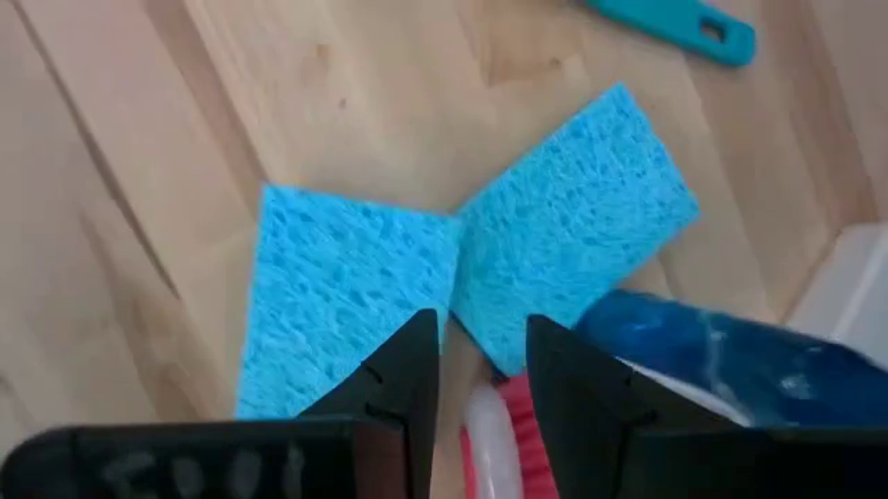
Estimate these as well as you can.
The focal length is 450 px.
Assuming the fingertips can cover 10 centimeters in a straight line, is the handle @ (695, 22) close enough for them to reach? Return a boolean.
false

Does moving the gripper forward 14 centimeters result in the fingertips stopping short of the blue sponge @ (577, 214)? Return a boolean.
false

quick one: gripper goes right, does it move toward the blue sponge? Return a boolean.
true

is the handle down or up from the blue sponge in the photo? one word answer
up

